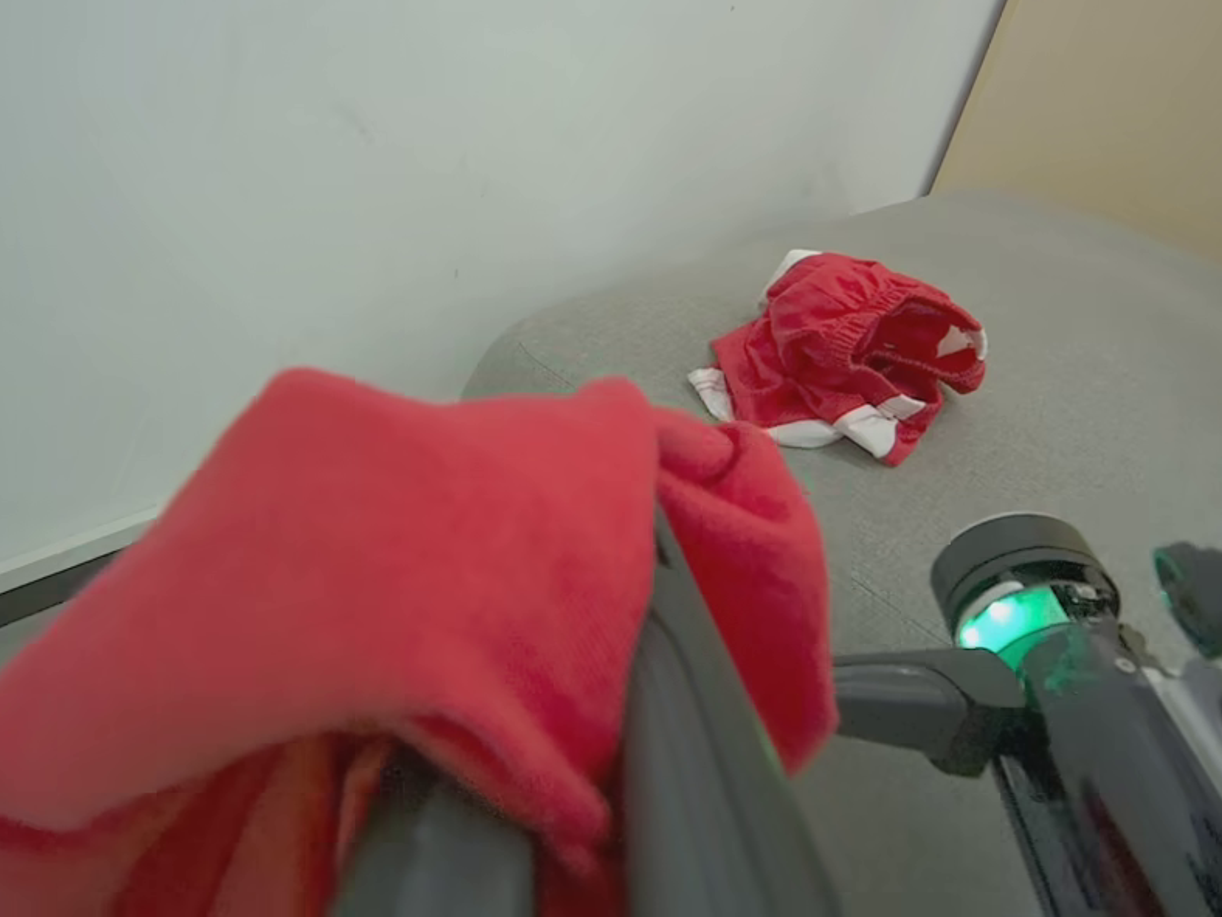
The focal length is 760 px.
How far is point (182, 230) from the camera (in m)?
0.611
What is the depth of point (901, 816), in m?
0.412
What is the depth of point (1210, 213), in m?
1.249
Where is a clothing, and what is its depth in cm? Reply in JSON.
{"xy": [833, 371], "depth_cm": 47.9}
